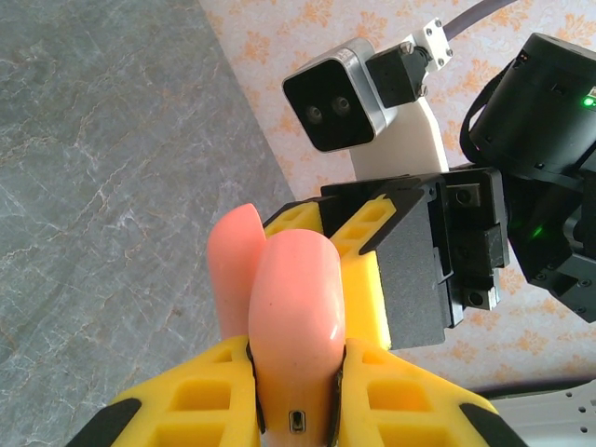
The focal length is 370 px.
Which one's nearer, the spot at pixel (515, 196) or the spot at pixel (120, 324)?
the spot at pixel (515, 196)

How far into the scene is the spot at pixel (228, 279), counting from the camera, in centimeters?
about 9.0 centimeters

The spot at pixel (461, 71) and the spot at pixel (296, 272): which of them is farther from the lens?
the spot at pixel (461, 71)

